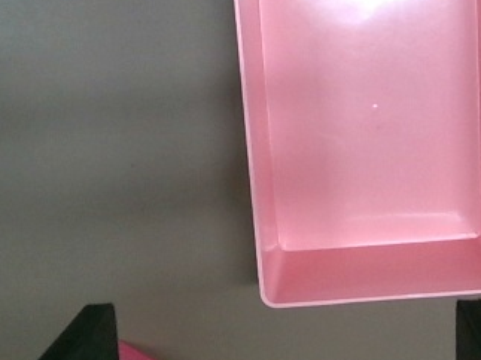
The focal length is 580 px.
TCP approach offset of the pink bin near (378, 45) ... 0.43 m.
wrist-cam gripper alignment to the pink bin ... 0.07 m to the right and 0.06 m up.
